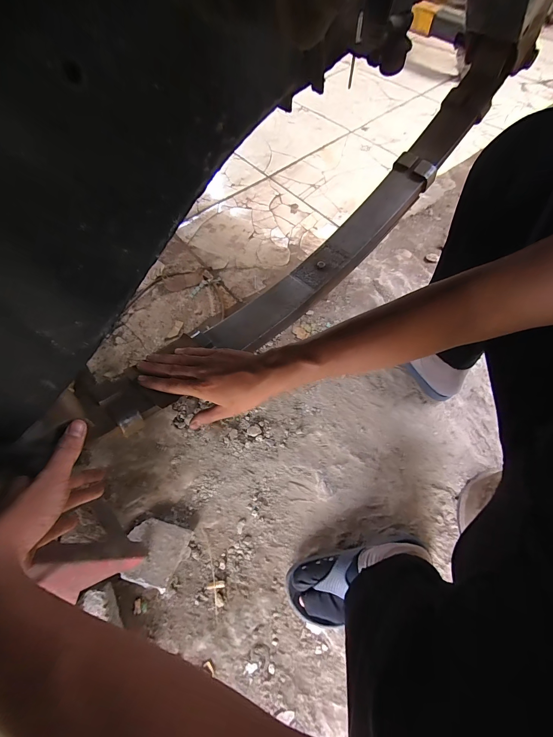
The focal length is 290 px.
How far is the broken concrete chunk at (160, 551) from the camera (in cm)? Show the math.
Edge pixels: (164, 521), (142, 587)
Real span: about 12.8 cm
Span in the image = sqrt((164 - 142)^2 + (587 - 521)^2) = 70 px
Distance = focal length * real span / span in the image = 290 * 12.8 / 70 = 53.0 cm
